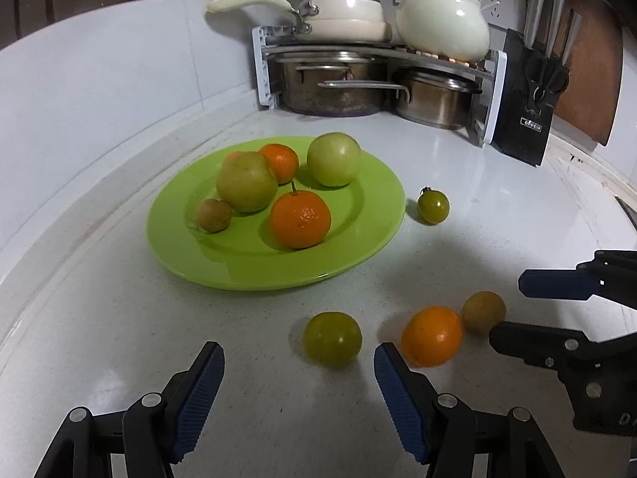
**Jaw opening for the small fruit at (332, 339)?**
1.2 inches

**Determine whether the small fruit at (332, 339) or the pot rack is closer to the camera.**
The small fruit

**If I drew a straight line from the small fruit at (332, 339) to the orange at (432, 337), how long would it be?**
1.9 inches

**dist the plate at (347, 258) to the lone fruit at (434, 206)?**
3.8 inches

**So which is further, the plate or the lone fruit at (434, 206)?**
The lone fruit

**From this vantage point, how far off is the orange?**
4.7 inches

